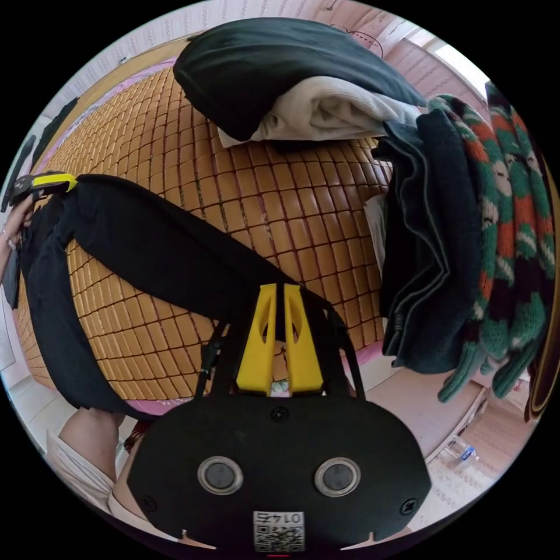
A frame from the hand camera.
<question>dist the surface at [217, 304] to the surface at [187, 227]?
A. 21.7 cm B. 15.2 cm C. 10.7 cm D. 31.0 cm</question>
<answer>C.</answer>
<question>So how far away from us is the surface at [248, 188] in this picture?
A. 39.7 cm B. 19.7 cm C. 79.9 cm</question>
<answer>B.</answer>
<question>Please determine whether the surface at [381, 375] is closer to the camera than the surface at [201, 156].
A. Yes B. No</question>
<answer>B.</answer>
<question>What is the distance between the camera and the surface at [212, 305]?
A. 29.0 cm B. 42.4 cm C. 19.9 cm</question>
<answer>C.</answer>
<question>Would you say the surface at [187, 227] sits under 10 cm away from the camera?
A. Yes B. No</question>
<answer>B.</answer>
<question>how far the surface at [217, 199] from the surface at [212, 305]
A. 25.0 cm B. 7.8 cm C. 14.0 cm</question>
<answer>C.</answer>
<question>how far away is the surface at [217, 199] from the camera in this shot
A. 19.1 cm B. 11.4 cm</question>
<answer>A.</answer>
